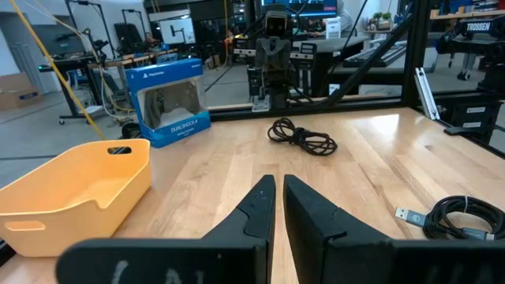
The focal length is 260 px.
In this photo, would you say the yellow bin at (80,212) is down or up from the blue cardboard box at (167,91)? Down.
If the fingers spread to 100 millimeters, is the blue cardboard box at (167,91) too wide for them? (Y/N) Y.
Okay, so there's the yellow bin at (80,212). Is the blue cardboard box at (167,91) farther from the camera than that, or closer? Farther.
Would the blue cardboard box at (167,91) need to be nudged right or left to be horizontally centred in the image? Right.
